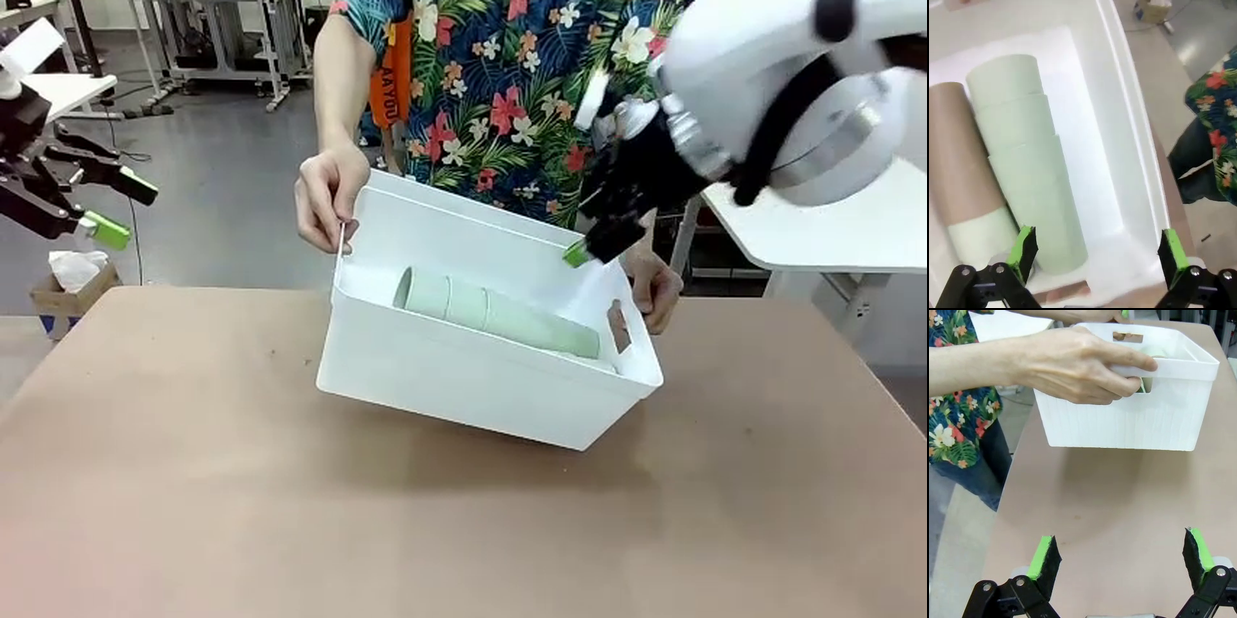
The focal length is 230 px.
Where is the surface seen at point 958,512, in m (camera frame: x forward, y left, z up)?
(1.647, 0.996, -0.375)

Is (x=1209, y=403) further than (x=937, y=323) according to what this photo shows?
Yes

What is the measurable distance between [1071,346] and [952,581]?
1773mm

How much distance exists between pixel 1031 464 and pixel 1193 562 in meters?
0.484

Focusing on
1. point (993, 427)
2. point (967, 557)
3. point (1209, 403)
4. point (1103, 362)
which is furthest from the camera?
point (967, 557)

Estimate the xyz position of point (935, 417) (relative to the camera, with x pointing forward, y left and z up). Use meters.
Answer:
(0.521, 0.394, 0.123)

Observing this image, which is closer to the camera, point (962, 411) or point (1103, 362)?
point (1103, 362)

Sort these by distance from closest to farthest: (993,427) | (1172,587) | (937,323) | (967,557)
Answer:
1. (1172,587)
2. (937,323)
3. (993,427)
4. (967,557)

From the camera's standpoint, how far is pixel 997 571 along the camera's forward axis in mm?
430

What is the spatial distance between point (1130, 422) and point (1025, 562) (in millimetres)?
333

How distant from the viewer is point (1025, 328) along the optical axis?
39.61 inches

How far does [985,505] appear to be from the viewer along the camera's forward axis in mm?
1619

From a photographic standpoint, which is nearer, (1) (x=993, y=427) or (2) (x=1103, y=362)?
(2) (x=1103, y=362)

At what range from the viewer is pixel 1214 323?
1.819 m

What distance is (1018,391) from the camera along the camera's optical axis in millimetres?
2259

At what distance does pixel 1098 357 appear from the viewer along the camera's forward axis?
220mm

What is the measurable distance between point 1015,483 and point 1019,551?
162 millimetres

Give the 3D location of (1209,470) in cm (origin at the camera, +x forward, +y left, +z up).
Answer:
(44.8, -27.0, -1.4)

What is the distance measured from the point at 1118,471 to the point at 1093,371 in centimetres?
30.0

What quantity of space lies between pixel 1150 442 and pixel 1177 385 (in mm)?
108

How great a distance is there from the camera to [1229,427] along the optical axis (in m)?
0.491

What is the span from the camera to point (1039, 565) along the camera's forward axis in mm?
105

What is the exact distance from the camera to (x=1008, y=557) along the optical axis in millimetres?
443
